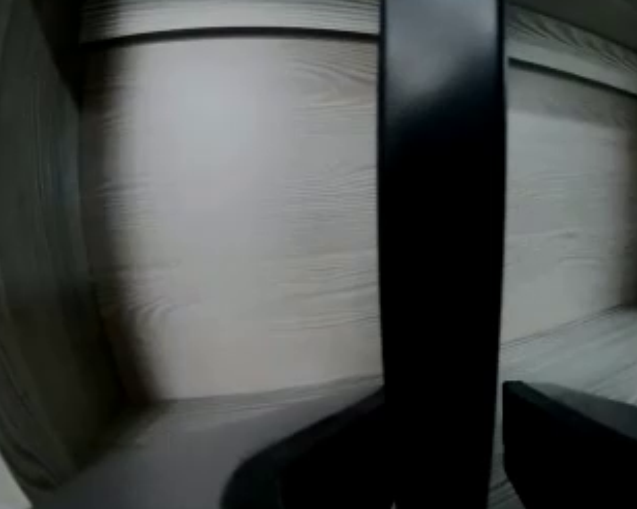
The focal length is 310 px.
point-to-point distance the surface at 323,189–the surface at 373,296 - 94 mm
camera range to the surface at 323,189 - 240 mm
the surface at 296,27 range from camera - 210 mm
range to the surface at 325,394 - 250 mm
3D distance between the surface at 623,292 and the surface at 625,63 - 297 mm
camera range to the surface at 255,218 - 242 mm
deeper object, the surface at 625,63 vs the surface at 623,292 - the surface at 623,292
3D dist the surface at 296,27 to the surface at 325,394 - 280 mm
